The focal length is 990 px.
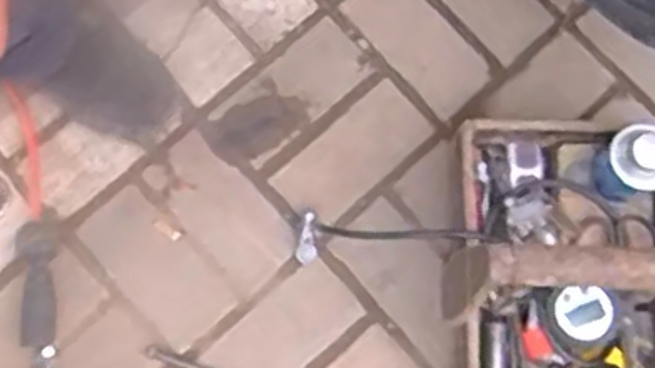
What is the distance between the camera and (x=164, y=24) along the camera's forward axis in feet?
3.83

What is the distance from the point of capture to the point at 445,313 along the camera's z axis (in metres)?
1.07

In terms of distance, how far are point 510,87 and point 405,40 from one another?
0.439 feet

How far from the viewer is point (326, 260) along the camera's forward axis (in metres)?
1.09

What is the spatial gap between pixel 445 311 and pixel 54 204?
1.456 ft

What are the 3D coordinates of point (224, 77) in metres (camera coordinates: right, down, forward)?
(-0.119, -0.123, 1.150)

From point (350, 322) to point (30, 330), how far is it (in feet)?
1.12

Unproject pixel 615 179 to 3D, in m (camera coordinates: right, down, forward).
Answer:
(0.297, -0.004, 1.024)

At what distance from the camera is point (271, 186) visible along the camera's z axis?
111.1 cm

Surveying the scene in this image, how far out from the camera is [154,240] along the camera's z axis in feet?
3.60

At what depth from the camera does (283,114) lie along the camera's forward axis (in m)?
1.13

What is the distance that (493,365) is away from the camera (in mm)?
1026

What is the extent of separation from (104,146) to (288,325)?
0.943 ft

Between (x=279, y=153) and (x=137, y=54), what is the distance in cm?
20.6

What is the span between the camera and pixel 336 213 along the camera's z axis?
3.640 feet

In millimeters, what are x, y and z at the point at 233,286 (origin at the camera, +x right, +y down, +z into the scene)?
(-103, 112, 1088)

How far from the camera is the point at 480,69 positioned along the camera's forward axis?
3.791 feet

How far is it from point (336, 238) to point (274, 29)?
26.4cm
